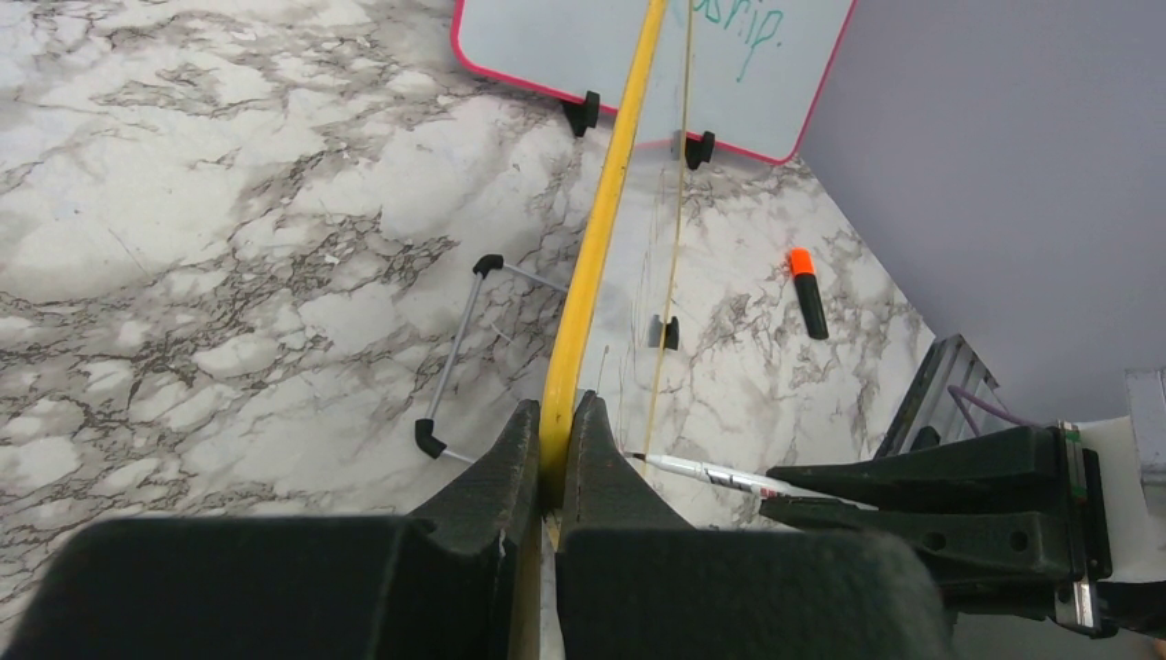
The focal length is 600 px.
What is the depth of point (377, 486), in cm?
33.0
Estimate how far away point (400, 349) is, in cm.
37.1
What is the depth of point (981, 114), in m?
0.684
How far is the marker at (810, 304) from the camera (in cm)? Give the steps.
Real span: about 10.8 cm
Opposite edges: (797, 247), (818, 339)
Apparent span = sqrt((818 - 797)^2 + (339 - 247)^2) = 94 px
Distance = focal length * real span / apparent span = 600 * 10.8 / 94 = 68.9 cm
